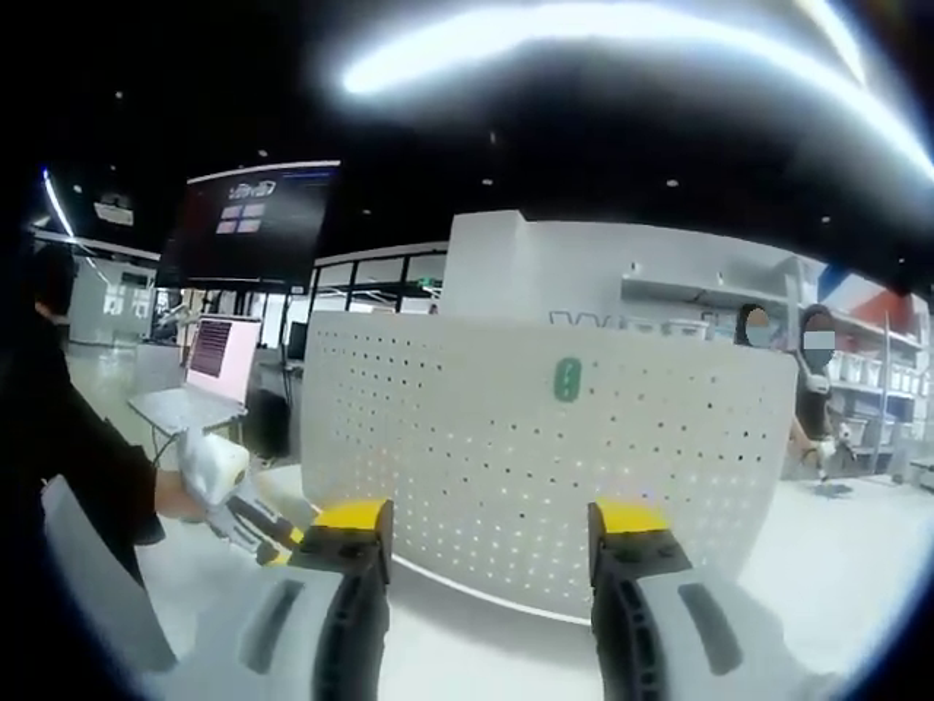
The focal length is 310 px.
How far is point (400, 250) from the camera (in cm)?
412.8
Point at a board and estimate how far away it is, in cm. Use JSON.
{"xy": [658, 482], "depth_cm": 26.2}
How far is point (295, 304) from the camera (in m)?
4.990
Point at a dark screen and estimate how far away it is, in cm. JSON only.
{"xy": [256, 227], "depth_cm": 55.4}
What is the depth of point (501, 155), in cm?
221.5
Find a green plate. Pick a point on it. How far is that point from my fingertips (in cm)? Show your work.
Where the fingertips would meet: pixel (509, 484), depth ~ 12.8 cm
Green plate: pixel (565, 380), depth ~ 30.8 cm
Ahead = object depth - fingertip depth = 30.8 - 12.8 = 18.0 cm
Right of the fingertips ~ 7.2 cm
Down from the fingertips ~ -3.3 cm
Total distance = sqrt(ahead**2 + right**2 + down**2) = sqrt(18.0**2 + 7.2**2 + (-3.3)**2) = 19.7 cm
